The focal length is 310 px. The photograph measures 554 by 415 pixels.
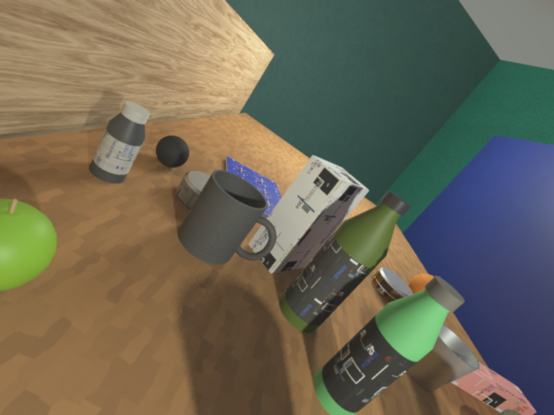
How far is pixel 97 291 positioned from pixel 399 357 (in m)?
0.270

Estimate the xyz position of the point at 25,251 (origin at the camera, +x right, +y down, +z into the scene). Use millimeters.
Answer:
(-164, 29, 201)

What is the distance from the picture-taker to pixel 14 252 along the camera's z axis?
0.642 ft

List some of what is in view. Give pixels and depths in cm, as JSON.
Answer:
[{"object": "cup", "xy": [444, 362], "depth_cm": 41.4}, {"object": "bottle", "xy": [120, 144], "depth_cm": 37.3}, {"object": "box", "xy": [308, 214], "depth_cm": 41.7}, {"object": "ball", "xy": [172, 151], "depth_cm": 49.9}]

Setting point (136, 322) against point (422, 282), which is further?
point (422, 282)

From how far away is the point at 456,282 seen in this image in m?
1.042

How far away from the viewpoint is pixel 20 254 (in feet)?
0.650

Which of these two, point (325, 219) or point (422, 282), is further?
point (422, 282)

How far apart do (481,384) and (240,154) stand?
711mm

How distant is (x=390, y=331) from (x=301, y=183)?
0.725ft

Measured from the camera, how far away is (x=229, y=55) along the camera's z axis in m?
0.897

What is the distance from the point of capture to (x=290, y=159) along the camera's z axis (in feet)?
3.966

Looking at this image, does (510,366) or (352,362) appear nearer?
(352,362)

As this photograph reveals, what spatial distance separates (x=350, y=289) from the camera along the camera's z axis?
1.184ft

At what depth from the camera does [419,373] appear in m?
0.435

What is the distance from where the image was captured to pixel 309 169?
422mm

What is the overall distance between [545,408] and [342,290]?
2.027ft

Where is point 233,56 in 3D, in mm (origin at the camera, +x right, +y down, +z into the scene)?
(-133, -457, 927)
